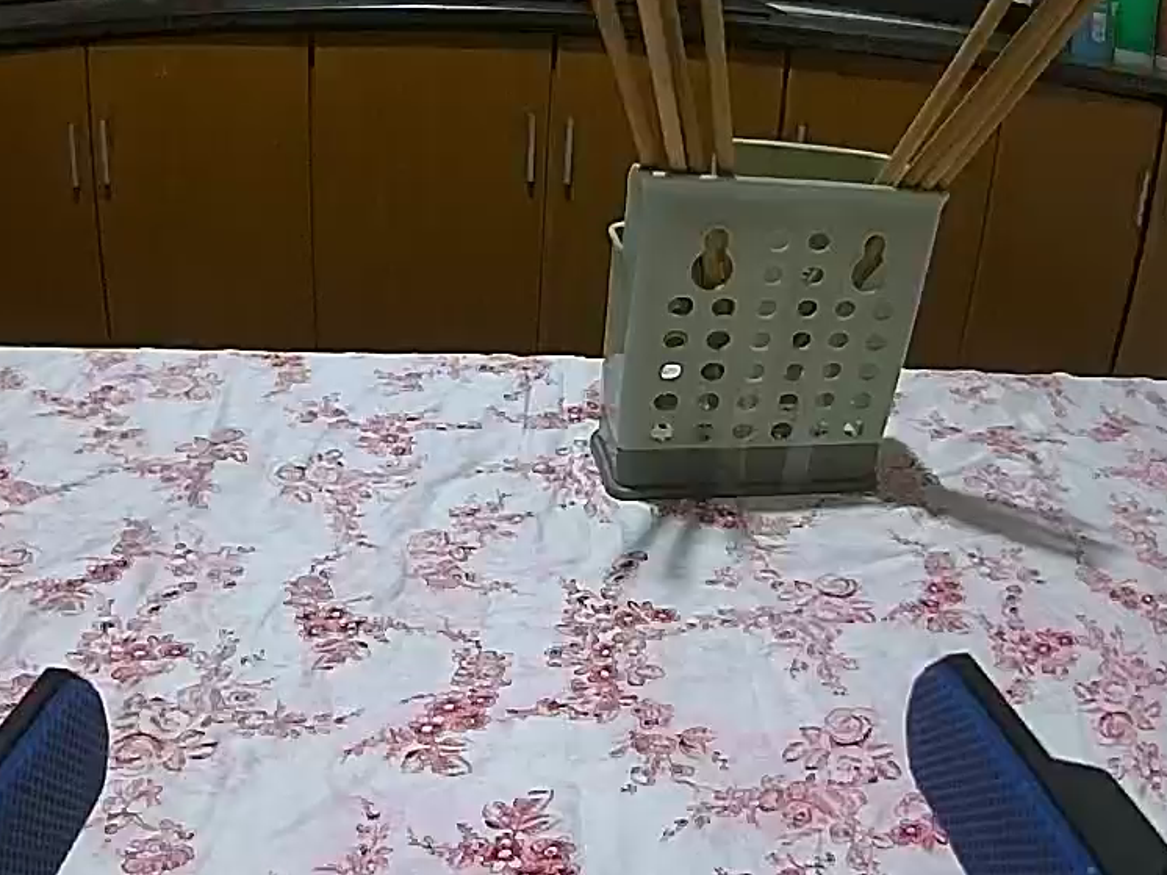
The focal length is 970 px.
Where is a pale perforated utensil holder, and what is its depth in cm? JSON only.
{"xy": [759, 291], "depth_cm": 38.1}
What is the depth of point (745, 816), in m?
0.260
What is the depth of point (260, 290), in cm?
162.1
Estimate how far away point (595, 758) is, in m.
0.282
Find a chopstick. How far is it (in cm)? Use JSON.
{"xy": [915, 136], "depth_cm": 35.0}
